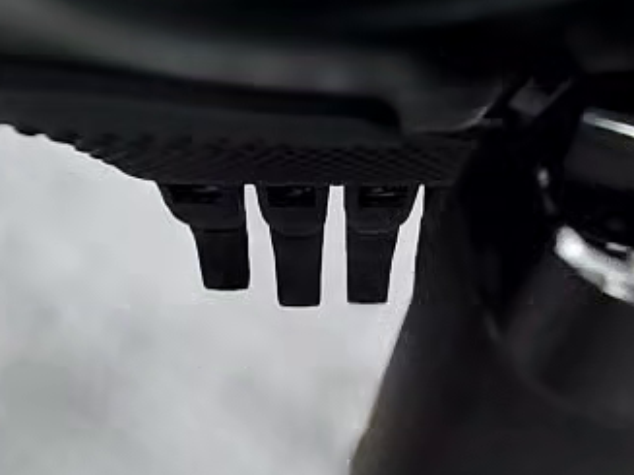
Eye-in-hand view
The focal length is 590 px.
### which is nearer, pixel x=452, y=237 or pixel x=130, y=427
Pixel x=452, y=237.

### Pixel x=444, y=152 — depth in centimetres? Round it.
~8cm.

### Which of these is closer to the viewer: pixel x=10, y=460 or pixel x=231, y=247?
Pixel x=231, y=247.

